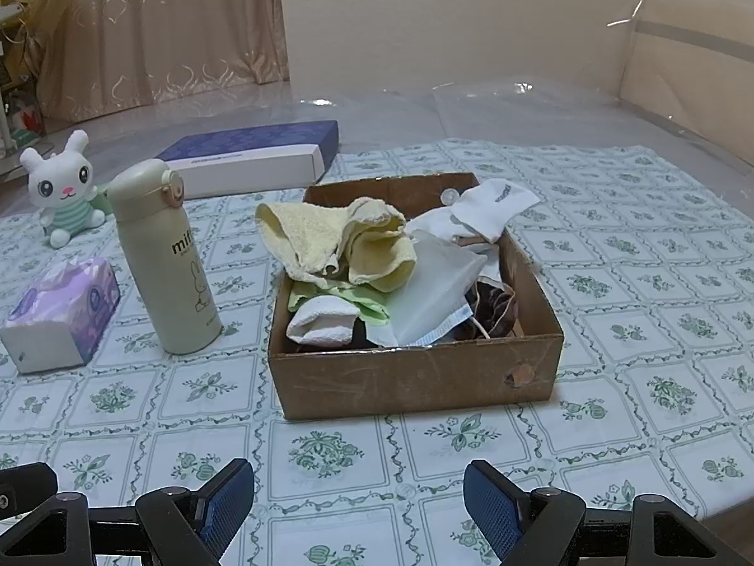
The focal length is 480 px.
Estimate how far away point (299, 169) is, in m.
0.72
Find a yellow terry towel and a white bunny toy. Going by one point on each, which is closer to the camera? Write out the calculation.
Yellow terry towel: at (358, 242), depth ≈ 43.5 cm
White bunny toy: at (61, 185), depth ≈ 63.9 cm
Compare the depths: 43.5 < 63.9
Answer: yellow terry towel
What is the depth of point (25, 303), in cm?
41.5
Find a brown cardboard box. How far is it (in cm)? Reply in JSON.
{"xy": [510, 369], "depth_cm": 33.2}
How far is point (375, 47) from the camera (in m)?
1.30
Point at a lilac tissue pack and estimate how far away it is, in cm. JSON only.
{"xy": [58, 323], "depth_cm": 40.4}
